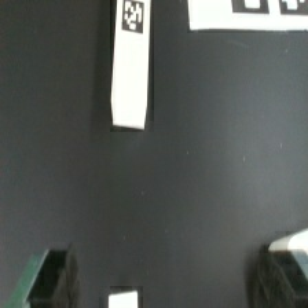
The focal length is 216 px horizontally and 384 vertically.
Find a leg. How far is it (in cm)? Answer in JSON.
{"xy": [131, 62], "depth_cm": 19.5}
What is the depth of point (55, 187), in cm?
19.5
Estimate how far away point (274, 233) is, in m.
0.210
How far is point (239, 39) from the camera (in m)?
0.247
